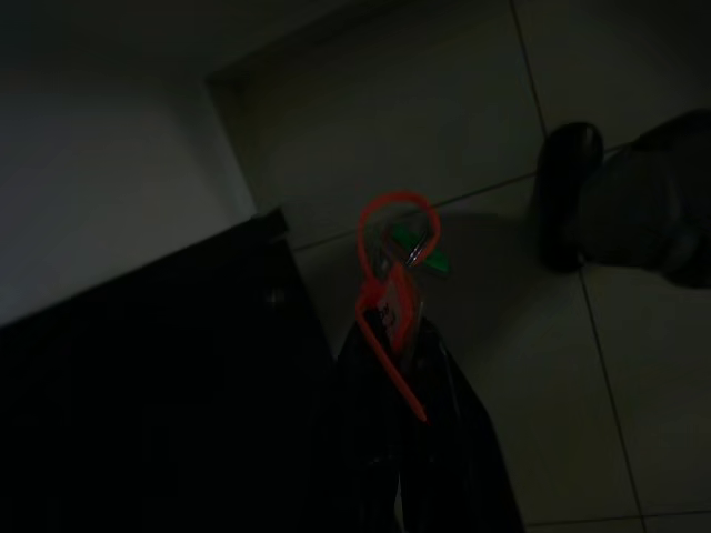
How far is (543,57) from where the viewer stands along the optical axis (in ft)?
1.76

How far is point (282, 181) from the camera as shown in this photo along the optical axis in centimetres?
66.2

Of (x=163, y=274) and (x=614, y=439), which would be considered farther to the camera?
(x=614, y=439)

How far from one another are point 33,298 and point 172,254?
0.14 metres

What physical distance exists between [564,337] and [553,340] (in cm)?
1.6

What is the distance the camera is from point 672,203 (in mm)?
254

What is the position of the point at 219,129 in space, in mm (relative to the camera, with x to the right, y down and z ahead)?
(-191, -194, 621)

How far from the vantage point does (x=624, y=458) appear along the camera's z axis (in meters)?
0.67

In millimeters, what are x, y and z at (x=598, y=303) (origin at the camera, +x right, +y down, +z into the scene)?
(335, 50, 607)

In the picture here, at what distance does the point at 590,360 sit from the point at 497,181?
294mm

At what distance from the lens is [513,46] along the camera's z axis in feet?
1.77

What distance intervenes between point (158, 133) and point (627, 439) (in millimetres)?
781

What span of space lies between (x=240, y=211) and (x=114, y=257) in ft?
0.73

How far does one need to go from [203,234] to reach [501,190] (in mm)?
397

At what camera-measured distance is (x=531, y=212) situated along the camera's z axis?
594 millimetres

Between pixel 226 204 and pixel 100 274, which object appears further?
pixel 226 204

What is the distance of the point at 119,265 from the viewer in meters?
0.44

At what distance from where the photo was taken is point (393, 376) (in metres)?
0.07

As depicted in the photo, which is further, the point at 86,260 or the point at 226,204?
the point at 226,204

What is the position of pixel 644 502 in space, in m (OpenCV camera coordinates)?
(0.454, 0.369, 0.688)

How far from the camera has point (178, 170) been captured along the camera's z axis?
54.6cm
